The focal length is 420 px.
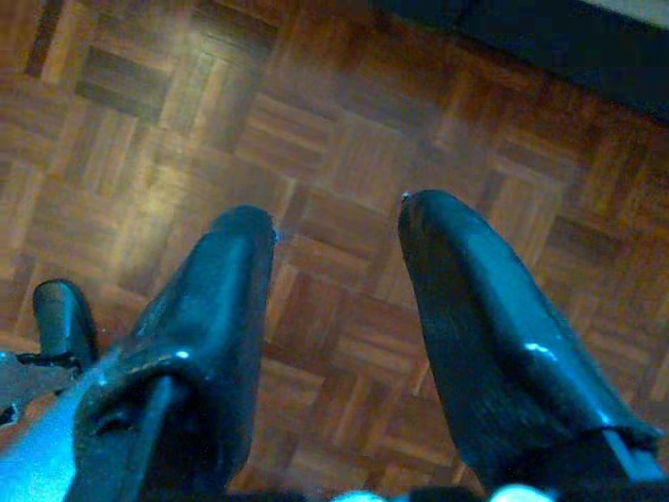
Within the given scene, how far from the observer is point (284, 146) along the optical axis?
2.125 ft

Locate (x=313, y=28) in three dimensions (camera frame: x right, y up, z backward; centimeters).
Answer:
(-2.9, 32.4, -62.5)

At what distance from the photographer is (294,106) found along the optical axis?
0.641 m

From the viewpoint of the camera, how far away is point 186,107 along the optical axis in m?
0.631

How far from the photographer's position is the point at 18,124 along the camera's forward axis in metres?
0.628

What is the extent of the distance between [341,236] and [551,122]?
38.1 cm

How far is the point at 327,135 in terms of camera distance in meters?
0.650

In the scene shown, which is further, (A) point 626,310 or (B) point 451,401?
(A) point 626,310

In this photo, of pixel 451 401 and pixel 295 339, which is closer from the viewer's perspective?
pixel 451 401

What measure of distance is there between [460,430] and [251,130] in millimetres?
624

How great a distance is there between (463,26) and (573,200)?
1.079 ft

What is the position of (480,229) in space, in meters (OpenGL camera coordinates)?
(0.025, 0.003, -0.072)

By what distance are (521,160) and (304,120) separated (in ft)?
1.153

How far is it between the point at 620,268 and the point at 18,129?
983mm

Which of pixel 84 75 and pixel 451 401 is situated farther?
pixel 84 75

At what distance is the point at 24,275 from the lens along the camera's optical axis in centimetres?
65.6

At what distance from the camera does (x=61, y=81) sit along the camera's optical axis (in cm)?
62.1

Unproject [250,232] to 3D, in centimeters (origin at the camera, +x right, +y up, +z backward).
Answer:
(-1.5, 0.2, -7.6)

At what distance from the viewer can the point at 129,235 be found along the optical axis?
25.53 inches

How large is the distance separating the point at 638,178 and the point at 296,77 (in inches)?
22.69

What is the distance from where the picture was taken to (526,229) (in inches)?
27.32
